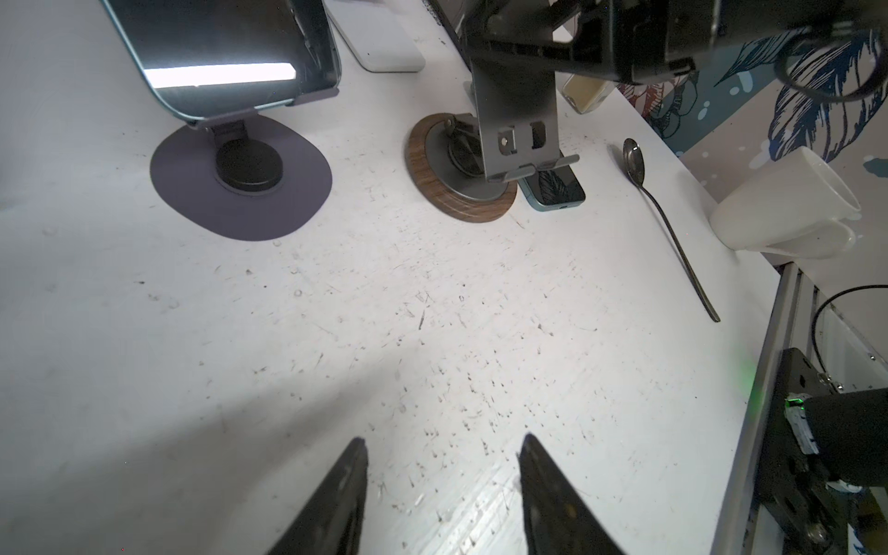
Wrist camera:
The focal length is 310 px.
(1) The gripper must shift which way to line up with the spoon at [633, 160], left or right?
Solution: Relative to the gripper, the spoon at [633, 160] is on the right.
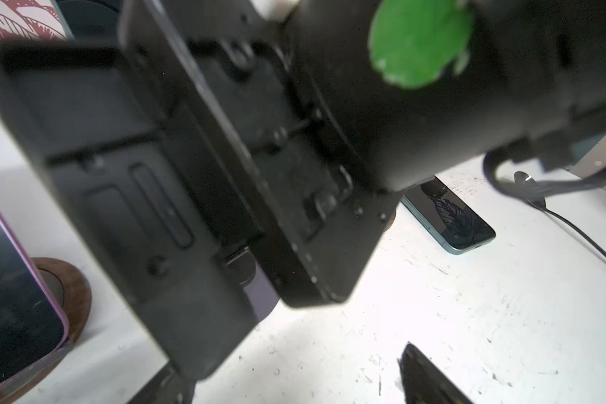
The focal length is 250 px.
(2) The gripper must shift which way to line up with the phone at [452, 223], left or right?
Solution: Relative to the gripper, the phone at [452, 223] is on the right.
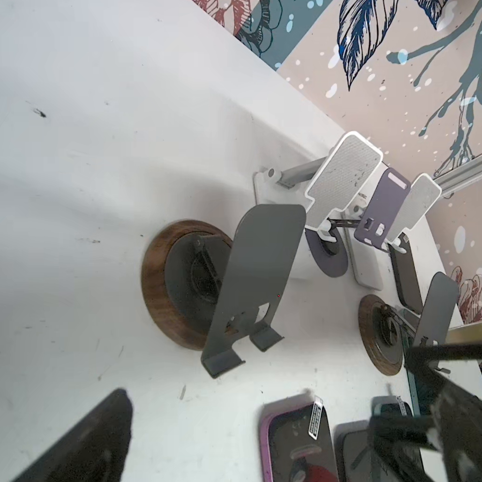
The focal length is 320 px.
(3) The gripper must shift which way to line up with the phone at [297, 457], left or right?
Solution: Relative to the gripper, the phone at [297, 457] is on the right.
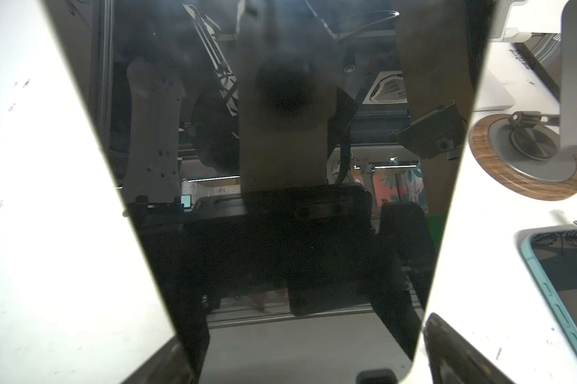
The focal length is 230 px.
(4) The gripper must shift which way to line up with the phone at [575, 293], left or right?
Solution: Relative to the gripper, the phone at [575, 293] is on the right.
